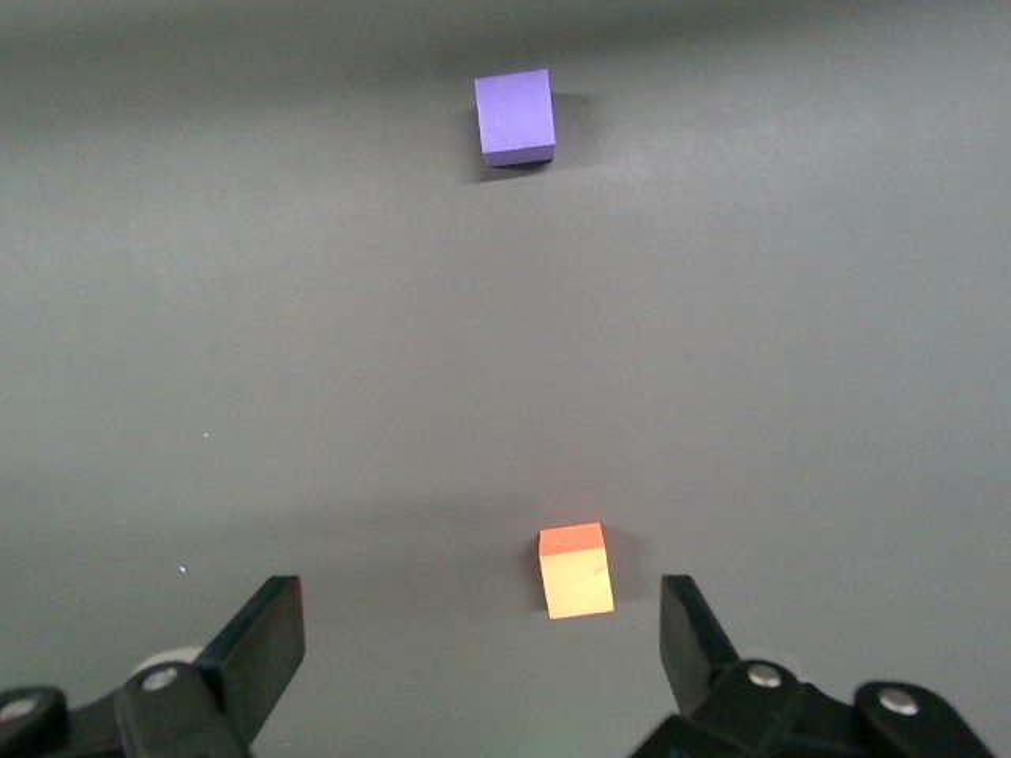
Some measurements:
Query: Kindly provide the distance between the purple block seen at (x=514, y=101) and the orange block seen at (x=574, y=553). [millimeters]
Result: About 407 mm apart.
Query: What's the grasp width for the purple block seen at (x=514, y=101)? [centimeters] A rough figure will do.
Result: That'd be about 6 cm.
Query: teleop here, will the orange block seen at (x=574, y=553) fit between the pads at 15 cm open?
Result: yes
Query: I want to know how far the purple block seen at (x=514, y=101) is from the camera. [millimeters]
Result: It's 514 mm away.
